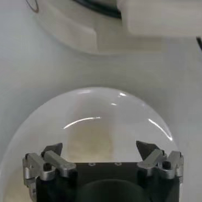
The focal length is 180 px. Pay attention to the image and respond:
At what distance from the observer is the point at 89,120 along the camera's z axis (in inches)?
12.50

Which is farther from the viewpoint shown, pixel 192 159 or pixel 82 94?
pixel 192 159

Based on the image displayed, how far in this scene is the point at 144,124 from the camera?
1.102 ft

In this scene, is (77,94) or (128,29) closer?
(128,29)

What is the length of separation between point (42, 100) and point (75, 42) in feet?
0.39

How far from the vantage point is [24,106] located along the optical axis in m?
0.30

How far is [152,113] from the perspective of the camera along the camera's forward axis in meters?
0.33

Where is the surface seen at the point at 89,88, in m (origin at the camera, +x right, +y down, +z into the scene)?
(-0.021, -0.022, 0.307)

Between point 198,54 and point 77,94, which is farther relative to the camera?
point 198,54

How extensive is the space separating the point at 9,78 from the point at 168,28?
0.26 meters

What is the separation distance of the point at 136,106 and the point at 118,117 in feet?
0.12

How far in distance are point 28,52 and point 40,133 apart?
0.465 ft

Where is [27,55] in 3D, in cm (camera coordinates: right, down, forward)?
(-12.9, -7.9, 31.0)

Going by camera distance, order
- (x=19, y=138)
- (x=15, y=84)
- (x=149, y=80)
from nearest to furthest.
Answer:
(x=19, y=138), (x=15, y=84), (x=149, y=80)

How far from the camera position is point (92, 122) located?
0.32 m

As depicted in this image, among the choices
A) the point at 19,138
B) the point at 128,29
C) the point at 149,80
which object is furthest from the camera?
the point at 149,80

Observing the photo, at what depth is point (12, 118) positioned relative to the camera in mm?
294

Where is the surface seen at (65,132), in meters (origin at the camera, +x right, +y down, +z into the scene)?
(-0.061, 0.054, 0.305)

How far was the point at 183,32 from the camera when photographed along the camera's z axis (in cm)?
15.9

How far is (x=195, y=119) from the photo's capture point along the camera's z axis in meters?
0.38

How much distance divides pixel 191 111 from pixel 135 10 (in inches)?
11.88

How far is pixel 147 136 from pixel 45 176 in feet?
0.78

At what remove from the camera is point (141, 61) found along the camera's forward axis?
36.5 cm
